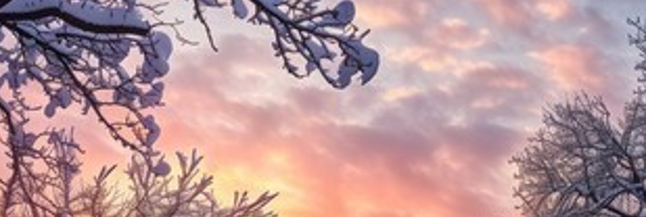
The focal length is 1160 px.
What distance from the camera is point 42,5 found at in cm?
606

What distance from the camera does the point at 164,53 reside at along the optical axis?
6.62 meters

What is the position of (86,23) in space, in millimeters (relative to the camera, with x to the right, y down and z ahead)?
(-1268, -455, 6169)

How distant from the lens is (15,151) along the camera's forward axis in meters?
7.24

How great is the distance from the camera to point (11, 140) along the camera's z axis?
7206mm

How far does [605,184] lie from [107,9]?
26.7ft

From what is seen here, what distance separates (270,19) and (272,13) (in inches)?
4.3

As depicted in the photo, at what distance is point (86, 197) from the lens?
15308 mm

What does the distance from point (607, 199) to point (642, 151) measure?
2.89 metres

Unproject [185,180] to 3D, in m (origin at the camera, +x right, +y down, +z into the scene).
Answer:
(-1.84, 0.96, 15.34)

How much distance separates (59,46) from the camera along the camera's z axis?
6.75 metres

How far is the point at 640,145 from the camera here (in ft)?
49.4

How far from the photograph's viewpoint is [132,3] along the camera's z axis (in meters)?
6.59

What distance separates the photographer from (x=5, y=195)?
7.34m

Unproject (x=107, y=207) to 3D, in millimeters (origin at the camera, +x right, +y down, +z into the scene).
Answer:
(-2896, 1335, 15443)

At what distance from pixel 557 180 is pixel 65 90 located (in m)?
8.99
